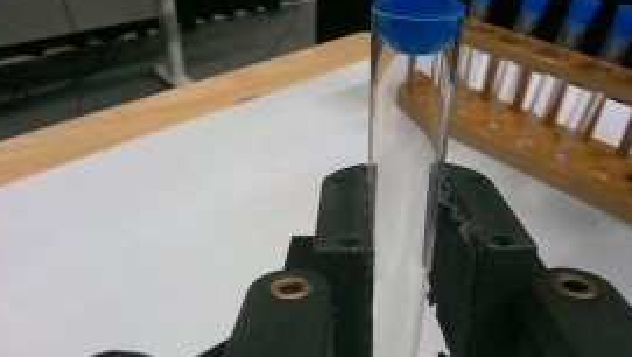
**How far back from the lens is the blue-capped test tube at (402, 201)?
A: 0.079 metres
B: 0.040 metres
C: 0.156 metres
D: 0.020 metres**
A

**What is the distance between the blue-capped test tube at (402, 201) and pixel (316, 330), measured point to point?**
0.026 metres

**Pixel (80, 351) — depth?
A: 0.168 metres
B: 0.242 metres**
B

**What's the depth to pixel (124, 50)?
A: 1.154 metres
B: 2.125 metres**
B

